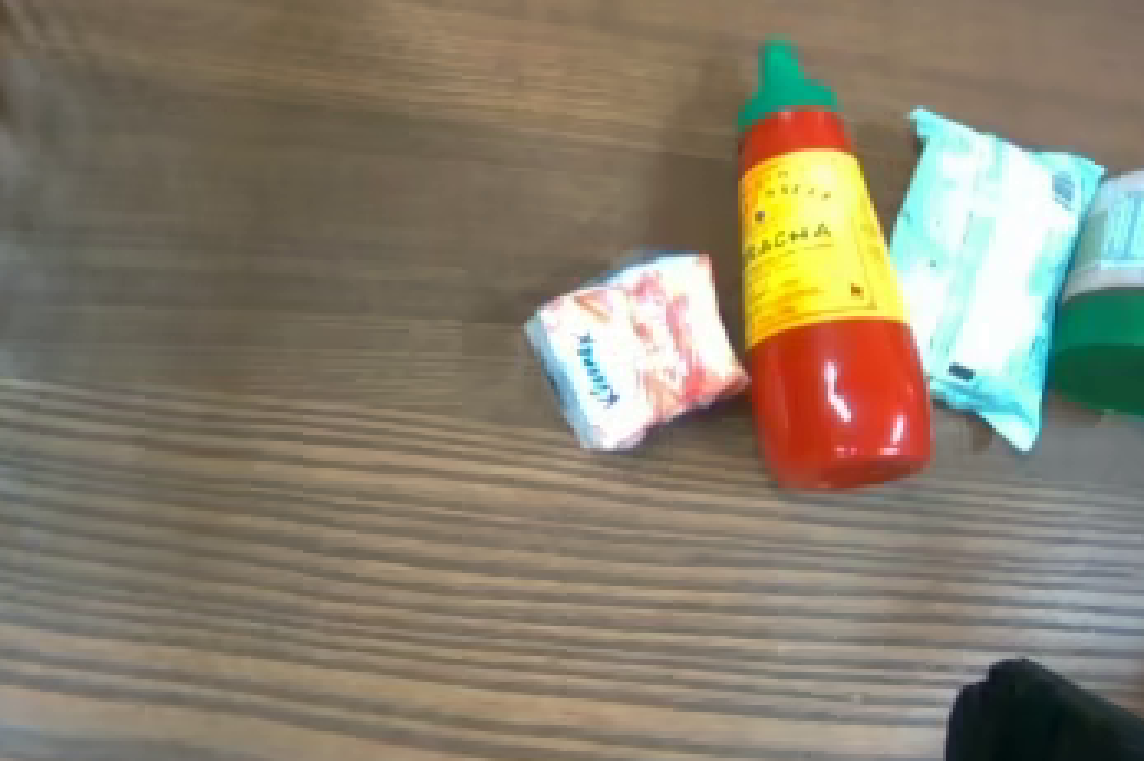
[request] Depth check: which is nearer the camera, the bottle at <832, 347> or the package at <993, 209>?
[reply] bottle
